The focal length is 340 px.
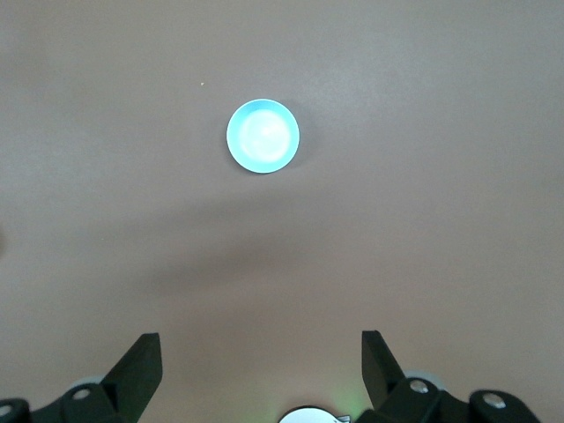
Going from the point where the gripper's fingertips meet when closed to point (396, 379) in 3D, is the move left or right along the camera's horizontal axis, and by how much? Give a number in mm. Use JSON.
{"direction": "right", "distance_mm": 48}

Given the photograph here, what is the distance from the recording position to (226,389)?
71.3 cm

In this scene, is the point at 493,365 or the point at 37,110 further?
the point at 493,365

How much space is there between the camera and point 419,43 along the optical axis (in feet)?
1.872

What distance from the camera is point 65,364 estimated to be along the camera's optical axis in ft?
2.307

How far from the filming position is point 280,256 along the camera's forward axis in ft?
2.135

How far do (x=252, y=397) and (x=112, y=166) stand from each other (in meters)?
0.542

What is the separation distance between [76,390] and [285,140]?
530 millimetres

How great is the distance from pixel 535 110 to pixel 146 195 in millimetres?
709

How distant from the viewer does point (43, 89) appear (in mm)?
590

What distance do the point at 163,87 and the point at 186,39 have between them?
0.294 ft

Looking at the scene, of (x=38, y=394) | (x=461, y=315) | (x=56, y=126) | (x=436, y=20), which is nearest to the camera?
(x=436, y=20)

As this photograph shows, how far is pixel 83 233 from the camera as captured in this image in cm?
64.4

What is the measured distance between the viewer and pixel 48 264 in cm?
65.8

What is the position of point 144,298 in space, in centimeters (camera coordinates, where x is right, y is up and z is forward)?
(-27.5, -16.9, 67.1)

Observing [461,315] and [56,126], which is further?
[461,315]

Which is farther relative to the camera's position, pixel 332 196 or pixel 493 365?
pixel 493 365

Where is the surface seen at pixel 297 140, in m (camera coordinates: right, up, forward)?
(0.022, 0.122, 0.574)

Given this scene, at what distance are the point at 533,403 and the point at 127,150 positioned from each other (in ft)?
3.157

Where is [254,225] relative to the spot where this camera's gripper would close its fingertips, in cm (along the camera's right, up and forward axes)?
(-4.5, 3.7, 47.5)

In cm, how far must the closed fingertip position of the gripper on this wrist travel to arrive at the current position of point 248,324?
54.6

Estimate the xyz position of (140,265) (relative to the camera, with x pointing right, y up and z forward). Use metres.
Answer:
(-0.278, -0.102, 0.657)

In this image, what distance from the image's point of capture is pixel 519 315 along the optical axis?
2.204 feet

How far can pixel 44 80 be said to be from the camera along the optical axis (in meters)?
0.587

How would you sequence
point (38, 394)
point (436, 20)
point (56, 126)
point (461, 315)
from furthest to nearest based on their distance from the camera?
point (38, 394) → point (461, 315) → point (56, 126) → point (436, 20)

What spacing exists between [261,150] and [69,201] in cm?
37.3

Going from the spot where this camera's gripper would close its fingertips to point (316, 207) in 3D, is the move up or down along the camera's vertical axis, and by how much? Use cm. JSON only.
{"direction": "up", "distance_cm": 7.0}
